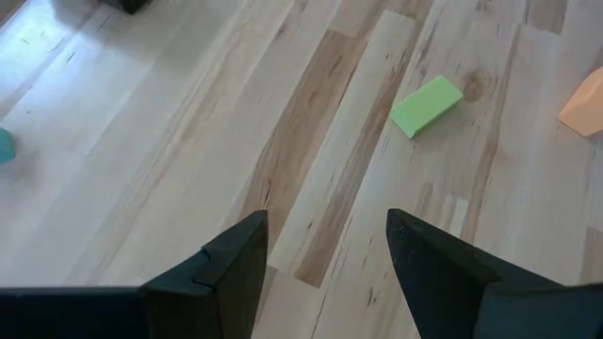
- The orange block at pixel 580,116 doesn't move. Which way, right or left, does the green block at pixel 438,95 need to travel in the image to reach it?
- right
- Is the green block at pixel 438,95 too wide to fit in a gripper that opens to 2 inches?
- no
